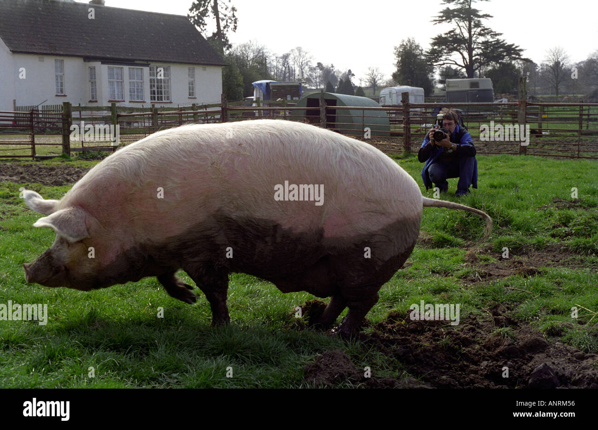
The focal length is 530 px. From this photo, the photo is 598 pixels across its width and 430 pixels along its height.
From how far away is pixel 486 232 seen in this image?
4488 mm

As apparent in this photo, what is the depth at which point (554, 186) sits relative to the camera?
28.1 feet

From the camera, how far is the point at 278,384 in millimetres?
3061

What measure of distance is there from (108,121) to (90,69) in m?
11.1

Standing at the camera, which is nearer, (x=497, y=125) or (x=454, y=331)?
(x=454, y=331)

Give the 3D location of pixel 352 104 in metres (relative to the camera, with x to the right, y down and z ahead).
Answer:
(1.88, -3.87, 18.58)

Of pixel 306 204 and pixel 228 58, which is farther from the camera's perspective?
pixel 228 58

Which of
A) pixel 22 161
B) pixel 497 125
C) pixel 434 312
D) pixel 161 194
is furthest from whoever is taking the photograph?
pixel 497 125

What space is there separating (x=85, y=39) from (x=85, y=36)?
297mm

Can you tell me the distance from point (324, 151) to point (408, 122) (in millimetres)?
11245

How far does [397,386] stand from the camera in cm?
310

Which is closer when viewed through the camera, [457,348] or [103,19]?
[457,348]

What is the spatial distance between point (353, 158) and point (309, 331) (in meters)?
1.29

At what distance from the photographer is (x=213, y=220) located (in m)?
3.53

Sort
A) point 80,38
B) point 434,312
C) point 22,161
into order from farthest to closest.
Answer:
point 80,38, point 22,161, point 434,312

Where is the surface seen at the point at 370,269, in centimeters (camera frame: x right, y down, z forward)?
(51, 38, 375)

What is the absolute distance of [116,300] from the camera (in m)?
4.38

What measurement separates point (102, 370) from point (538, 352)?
2877 millimetres

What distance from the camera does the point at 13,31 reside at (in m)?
27.8

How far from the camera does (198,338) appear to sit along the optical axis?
3.60 m

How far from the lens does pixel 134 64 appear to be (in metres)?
31.5

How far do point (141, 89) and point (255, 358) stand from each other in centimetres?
3130

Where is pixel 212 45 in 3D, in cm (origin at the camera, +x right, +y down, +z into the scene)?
(-646, -1261, 3950)
